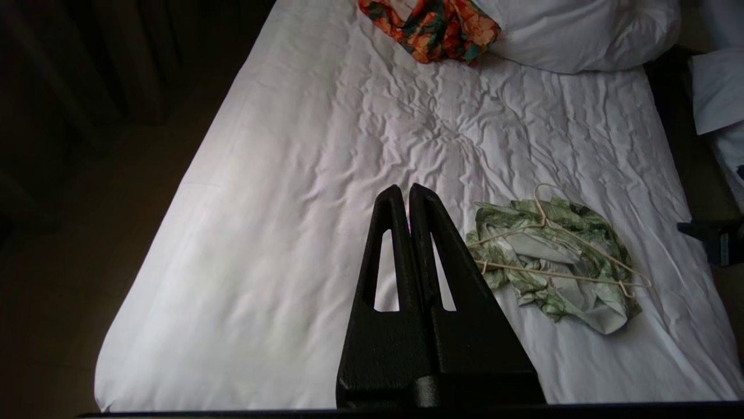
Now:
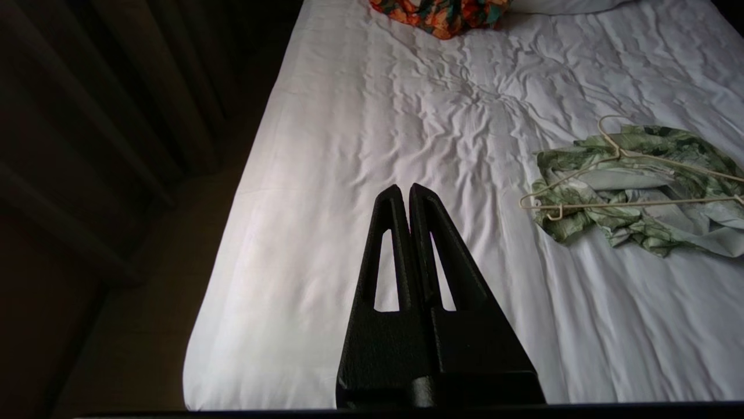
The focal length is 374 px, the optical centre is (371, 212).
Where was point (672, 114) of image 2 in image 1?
[594, 191]
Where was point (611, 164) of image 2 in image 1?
[535, 231]
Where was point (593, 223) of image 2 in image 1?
[508, 282]
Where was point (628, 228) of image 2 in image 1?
[534, 294]
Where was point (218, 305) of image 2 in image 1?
[146, 302]
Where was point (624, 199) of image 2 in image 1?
[538, 267]
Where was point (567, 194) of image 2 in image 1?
[493, 252]
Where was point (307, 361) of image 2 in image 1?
[228, 372]
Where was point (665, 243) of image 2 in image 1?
[559, 312]
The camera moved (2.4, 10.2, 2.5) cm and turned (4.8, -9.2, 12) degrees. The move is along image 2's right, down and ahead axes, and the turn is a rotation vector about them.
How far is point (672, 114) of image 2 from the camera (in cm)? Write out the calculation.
In image 1: (594, 191)
Lens distortion: small
Without the rotation = (594, 191) rotated by (-4.8, 9.2, -12) degrees = (675, 164)
Parallax in y = 164 − 114 = 50 px
Pixels from centre = 164 − 212 = -48 px
Depth = (focal length × move down − pixels from centre × move ahead) / parallax = (374 × 10.2 − (-48) × 2.5) / 50 = (3814.8 − (-120)) / 50 = 3934.8 / 50 = 78.7 cm
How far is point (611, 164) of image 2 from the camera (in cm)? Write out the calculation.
In image 1: (535, 231)
Lens distortion: small
Without the rotation = (535, 231) rotated by (-4.8, 9.2, -12) degrees = (617, 221)
Parallax in y = 221 − 164 = 57 px
Pixels from centre = 221 − 212 = 9 px
Depth = (focal length × move down − pixels from centre × move ahead) / parallax = (374 × 10.2 − 9 × 2.5) / 57 = (3814.8 − 22.5) / 57 = 3792.3 / 57 = 66.5 cm
